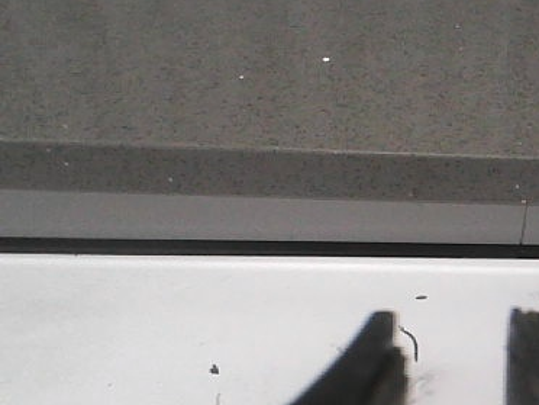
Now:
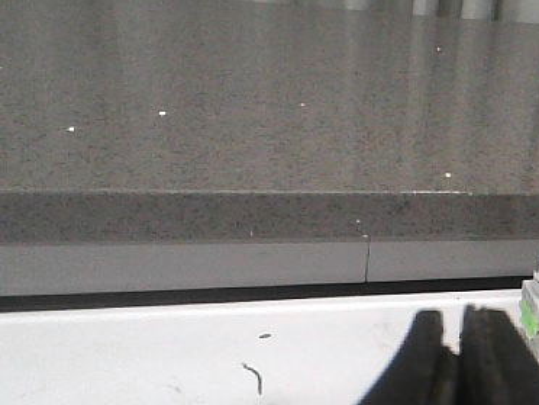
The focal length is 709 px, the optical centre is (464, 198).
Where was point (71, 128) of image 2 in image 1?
[242, 76]
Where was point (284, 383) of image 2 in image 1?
[440, 351]
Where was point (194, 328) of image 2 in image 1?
[355, 284]
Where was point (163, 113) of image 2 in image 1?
[326, 60]
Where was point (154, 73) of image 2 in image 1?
[317, 11]
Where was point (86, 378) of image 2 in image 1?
[257, 330]
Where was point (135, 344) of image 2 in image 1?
[301, 298]
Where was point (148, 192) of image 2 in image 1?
[313, 151]
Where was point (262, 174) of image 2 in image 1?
[422, 133]
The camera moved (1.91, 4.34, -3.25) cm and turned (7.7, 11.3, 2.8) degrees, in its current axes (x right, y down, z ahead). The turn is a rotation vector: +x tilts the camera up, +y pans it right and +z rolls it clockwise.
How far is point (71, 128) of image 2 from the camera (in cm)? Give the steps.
Same point in image 1: (242, 76)
Lens distortion: small
Without the rotation = (242, 76) rotated by (-7.7, -11.3, -2.8) degrees = (76, 182)
Disparity in y = 182 − 128 = 54 px
Pixels from centre = 182 − 198 = -16 px
Depth = (focal length × move down − pixels from centre × move ahead) ÷ disparity = (709 × 4.34 − (-16) × (-3.25)) ÷ 54 = (3077.06 − 52) ÷ 54 = 3025.06 ÷ 54 = 56.0 cm
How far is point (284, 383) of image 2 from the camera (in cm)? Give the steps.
Same point in image 1: (440, 351)
Lens distortion: small
Without the rotation = (440, 351) rotated by (-7.7, -11.3, -2.8) degrees = (304, 465)
Disparity in y = 465 − 383 = 82 px
Pixels from centre = 465 − 198 = 267 px
Depth = (focal length × move down − pixels from centre × move ahead) ÷ disparity = (709 × 4.34 − 267 × (-3.25)) ÷ 82 = (3077.06 − (-867.75)) ÷ 82 = 3944.81 ÷ 82 = 48.1 cm
